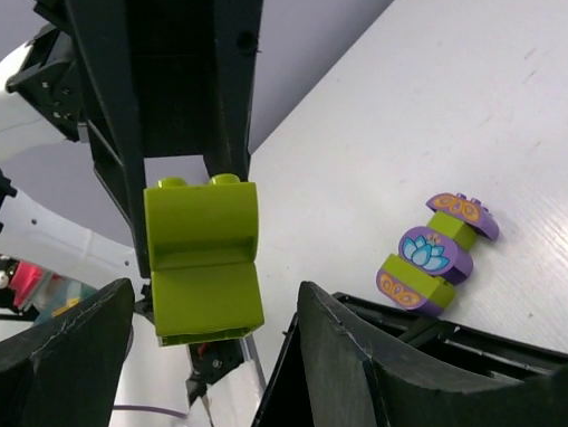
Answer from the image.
[INFO] fingertips → the brick located at (201,258): 2.3 cm
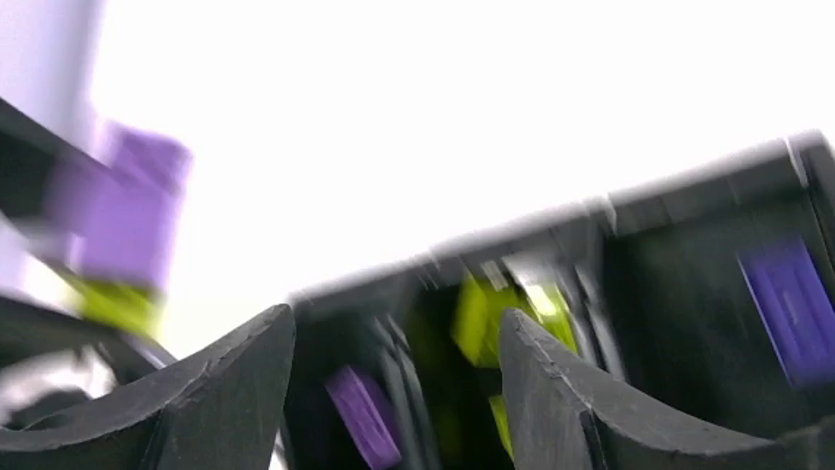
[INFO] fingertips → the held block located at (118,215): 9.6 cm
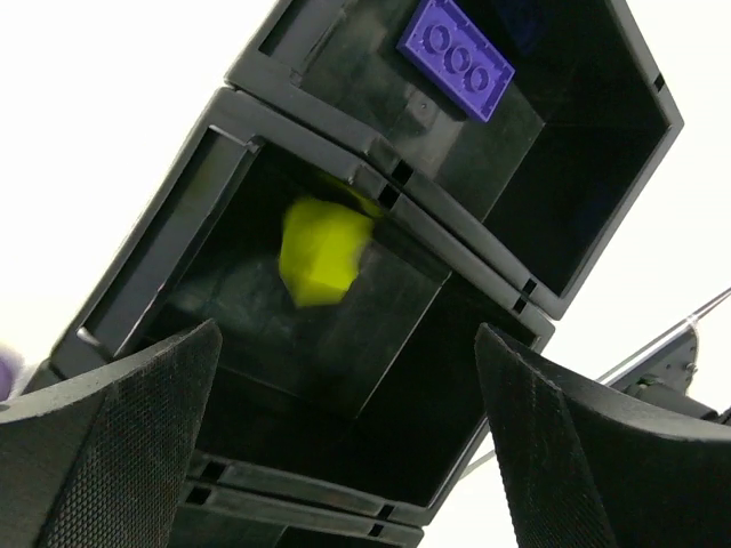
[INFO] fingertips → the blurred yellow-green lego located at (322,249): 4.2 cm
